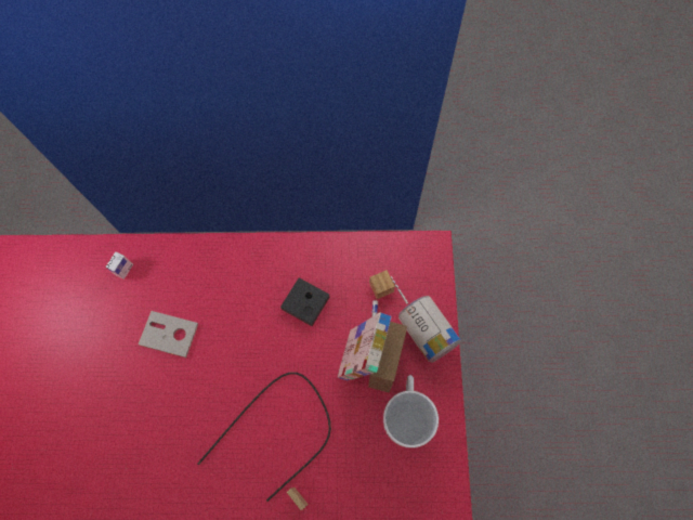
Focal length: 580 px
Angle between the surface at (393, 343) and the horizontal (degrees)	0
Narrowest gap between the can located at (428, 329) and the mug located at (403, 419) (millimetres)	46
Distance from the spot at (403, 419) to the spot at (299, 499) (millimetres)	239
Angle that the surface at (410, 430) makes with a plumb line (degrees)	90
